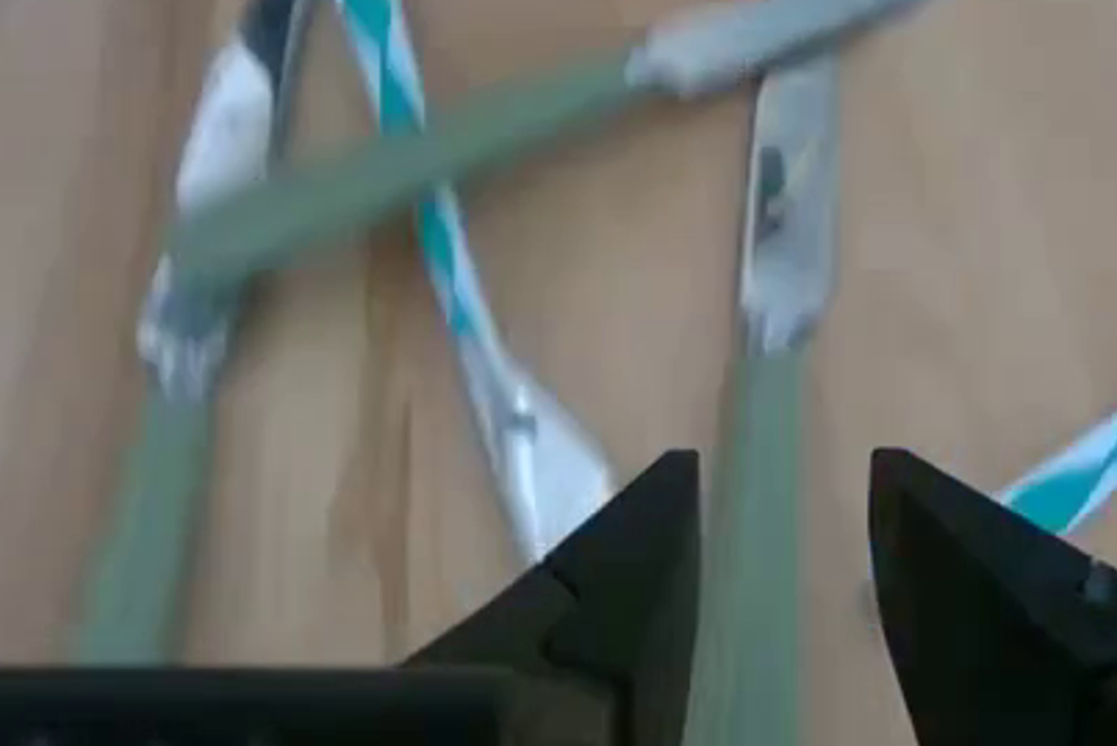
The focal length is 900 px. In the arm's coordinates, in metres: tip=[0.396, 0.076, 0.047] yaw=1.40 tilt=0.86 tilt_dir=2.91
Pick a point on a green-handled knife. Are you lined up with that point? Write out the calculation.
Green-handled knife: pixel (758, 531)
Going straight down, the gripper lands at: (733, 581)
Gap right in the image ≈ 0.005 m
Gap up in the image ≈ 0.009 m
Image right, in the arm's axes = (cos(yaw), sin(yaw)) = (cos(1.40), sin(1.40)) = (0.170, 0.985)
Image up, in the arm's axes = (-sin(yaw), cos(yaw)) = (-0.985, 0.170)
Move = gap right × image right + gap up × image up = 0.005 × (0.170, 0.985) + 0.009 × (-0.985, 0.170) = (-0.008, 0.006) m
Target = tip + move = (0.396, 0.076) + (-0.008, 0.006) = (0.388, 0.082) m
Distance to move = √((-0.008)² + 0.006²) = 0.010 m
Lined up (within 0.02 m)? 0.010 < 0.02, so yes
